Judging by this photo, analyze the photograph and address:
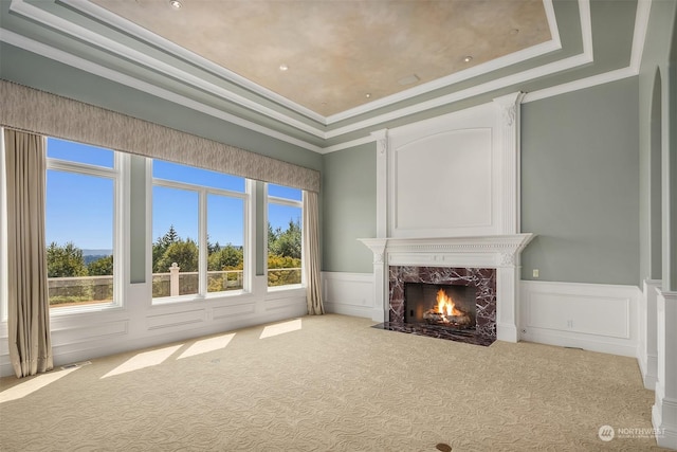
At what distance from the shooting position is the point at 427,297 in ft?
19.7

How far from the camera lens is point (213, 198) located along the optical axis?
5.64 m

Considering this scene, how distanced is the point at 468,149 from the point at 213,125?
12.9ft

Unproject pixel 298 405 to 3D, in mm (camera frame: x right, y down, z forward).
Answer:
(-329, 1492, 2932)

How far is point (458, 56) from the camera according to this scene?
424 cm

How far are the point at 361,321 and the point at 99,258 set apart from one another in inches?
159

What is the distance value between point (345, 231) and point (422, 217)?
1673 millimetres

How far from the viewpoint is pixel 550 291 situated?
15.5 ft

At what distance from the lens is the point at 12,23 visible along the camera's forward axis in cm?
344

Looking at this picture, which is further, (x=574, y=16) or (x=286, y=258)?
(x=286, y=258)

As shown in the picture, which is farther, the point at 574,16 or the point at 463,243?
the point at 463,243

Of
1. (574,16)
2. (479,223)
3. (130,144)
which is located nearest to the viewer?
(574,16)

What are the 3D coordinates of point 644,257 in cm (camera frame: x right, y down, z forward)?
(329, 34, 380)

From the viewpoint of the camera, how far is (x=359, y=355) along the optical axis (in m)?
4.29

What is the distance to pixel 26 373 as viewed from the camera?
3607 mm

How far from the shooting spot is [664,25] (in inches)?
97.6

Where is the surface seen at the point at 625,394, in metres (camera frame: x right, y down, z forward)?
(2.54, 1.49, 3.13)

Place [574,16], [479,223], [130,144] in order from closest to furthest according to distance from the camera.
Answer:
[574,16]
[130,144]
[479,223]

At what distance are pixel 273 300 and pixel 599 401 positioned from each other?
469 cm

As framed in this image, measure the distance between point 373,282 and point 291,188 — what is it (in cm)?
237

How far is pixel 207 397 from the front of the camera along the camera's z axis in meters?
3.10

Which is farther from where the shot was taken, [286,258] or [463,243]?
[286,258]

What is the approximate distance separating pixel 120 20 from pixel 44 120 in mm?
1345
